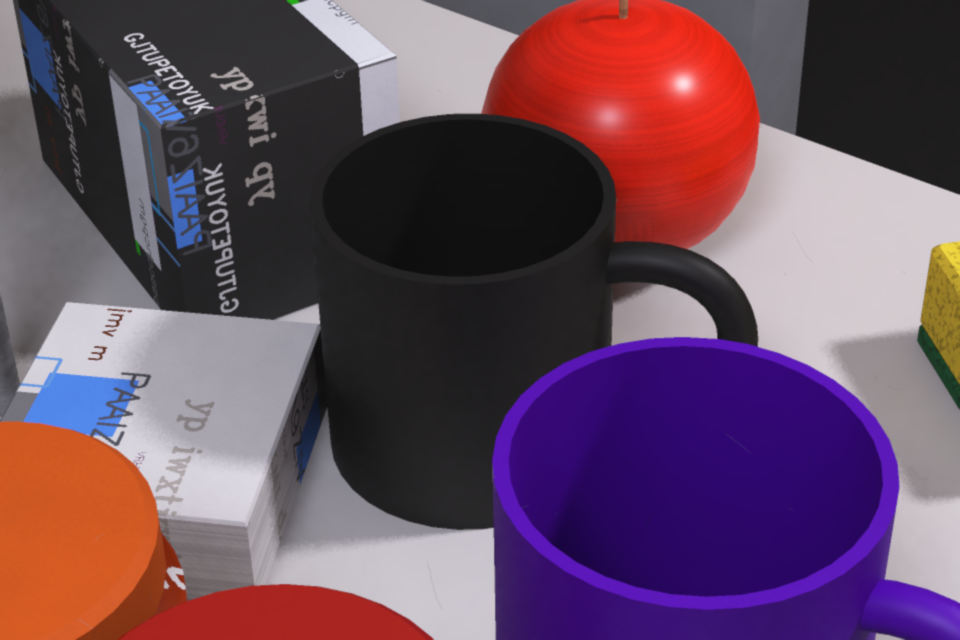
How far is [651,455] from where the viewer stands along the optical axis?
0.394 metres

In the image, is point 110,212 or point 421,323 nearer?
point 421,323

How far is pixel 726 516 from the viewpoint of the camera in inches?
15.82

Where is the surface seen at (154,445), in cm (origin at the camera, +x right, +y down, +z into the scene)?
(-7.9, 3.0, 45.4)

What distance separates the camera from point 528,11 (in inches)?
78.24

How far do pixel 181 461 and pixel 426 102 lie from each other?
8.65 inches

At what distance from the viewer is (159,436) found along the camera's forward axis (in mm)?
457

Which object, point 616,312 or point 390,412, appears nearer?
point 390,412

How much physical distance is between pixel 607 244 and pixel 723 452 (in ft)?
0.241

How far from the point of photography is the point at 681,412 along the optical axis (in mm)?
387

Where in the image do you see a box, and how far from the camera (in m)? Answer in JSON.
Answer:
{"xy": [191, 421], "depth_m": 0.461}

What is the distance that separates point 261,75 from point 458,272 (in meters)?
0.075

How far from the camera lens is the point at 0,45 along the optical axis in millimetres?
670

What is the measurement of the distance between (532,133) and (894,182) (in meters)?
0.164

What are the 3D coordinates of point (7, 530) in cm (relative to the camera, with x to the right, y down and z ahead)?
(-8.0, 3.6, 31.8)

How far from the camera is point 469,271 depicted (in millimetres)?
509

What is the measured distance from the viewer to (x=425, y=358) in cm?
43.8

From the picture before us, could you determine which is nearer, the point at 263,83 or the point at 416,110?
the point at 263,83
